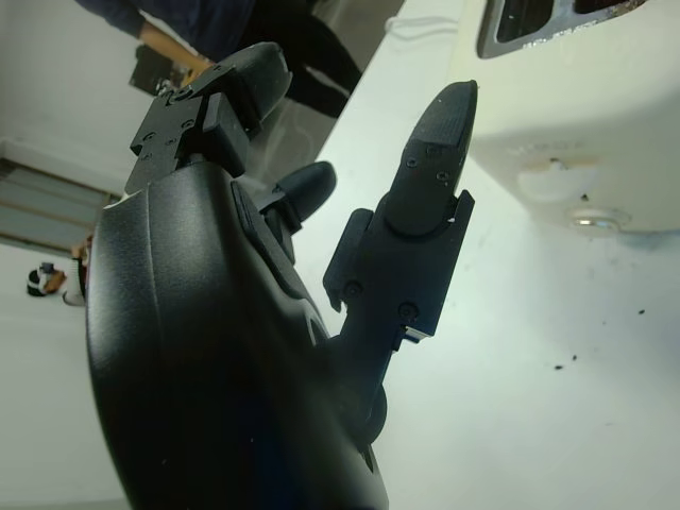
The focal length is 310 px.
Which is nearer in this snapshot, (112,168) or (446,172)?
(446,172)

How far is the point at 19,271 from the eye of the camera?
84.67 inches

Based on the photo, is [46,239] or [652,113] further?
[46,239]

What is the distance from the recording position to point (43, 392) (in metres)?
1.640

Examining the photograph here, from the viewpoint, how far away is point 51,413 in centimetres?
158.5

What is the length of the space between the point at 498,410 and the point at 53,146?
4.015 metres

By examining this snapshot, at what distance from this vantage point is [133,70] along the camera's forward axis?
273.2 cm

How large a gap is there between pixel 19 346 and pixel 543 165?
2.548m

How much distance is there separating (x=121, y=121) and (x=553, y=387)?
11.985ft

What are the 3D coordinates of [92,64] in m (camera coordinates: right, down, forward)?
(-2.051, -1.567, 2.671)

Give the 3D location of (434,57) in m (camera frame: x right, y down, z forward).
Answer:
(0.144, -0.266, 0.444)

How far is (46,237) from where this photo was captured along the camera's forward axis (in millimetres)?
2548

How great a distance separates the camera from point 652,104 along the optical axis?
0.125 m

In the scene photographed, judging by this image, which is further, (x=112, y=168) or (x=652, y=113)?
(x=112, y=168)

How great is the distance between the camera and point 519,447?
9.80 inches

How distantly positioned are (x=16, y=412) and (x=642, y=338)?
7.581 ft

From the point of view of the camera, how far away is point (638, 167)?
158mm

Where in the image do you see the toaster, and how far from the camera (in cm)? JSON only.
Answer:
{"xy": [574, 118], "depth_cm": 14.6}
